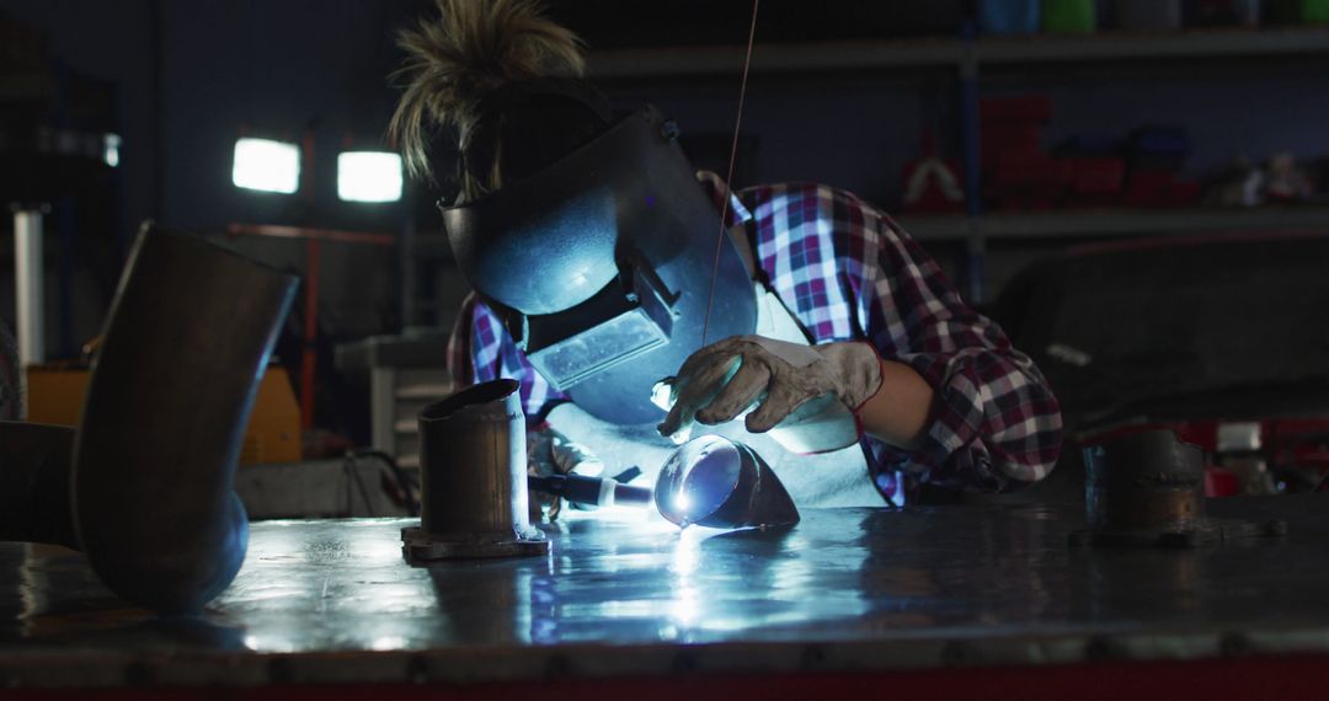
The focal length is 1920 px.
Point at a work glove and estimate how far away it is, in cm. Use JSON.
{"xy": [766, 381], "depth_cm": 186.8}
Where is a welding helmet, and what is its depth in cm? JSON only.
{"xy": [608, 267], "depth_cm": 192.4}
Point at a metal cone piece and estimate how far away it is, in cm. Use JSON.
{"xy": [721, 487], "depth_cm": 174.2}
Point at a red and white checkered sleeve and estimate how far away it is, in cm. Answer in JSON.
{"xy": [959, 369], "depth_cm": 206.9}
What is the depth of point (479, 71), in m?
2.121
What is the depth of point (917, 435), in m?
2.074
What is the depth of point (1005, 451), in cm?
209.1
